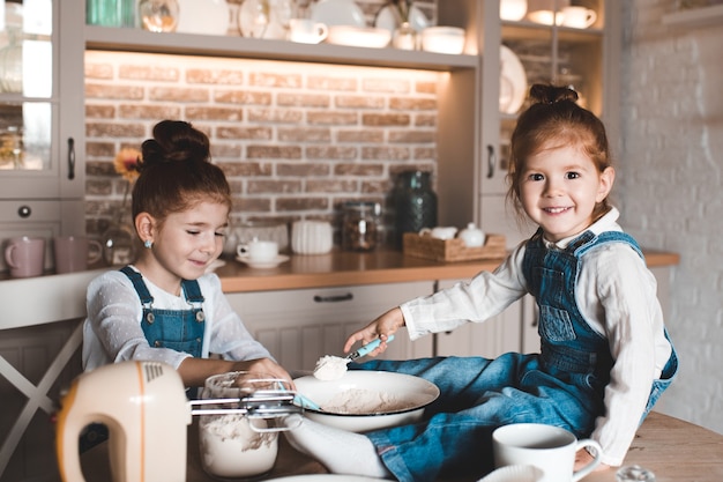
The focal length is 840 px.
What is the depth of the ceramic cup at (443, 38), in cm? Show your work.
Opposite edges: (421, 38), (465, 40)
Actual span ≈ 17.9 cm
Span in the image = √((465 − 421)² + (40 − 38)²) = 44 px
Depth = focal length × actual span / span in the image = 840 × 17.9 / 44 = 341.7 cm
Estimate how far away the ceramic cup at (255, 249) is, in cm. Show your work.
Opposite edges: (237, 247), (278, 254)
Actual span ≈ 14.9 cm
Span in the image = √((278 − 237)² + (254 − 247)²) = 42 px
Depth = focal length × actual span / span in the image = 840 × 14.9 / 42 = 298.0 cm
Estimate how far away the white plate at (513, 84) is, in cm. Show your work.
Opposite edges: (509, 48), (508, 114)
Actual span ≈ 28.3 cm
Span in the image = √((509 − 508)² + (114 − 48)²) = 66 px
Depth = focal length × actual span / span in the image = 840 × 28.3 / 66 = 360.2 cm
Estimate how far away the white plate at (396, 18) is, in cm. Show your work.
Opposite edges: (374, 22), (429, 21)
Actual span ≈ 23.5 cm
Span in the image = √((429 − 374)² + (22 − 21)²) = 55 px
Depth = focal length × actual span / span in the image = 840 × 23.5 / 55 = 358.9 cm
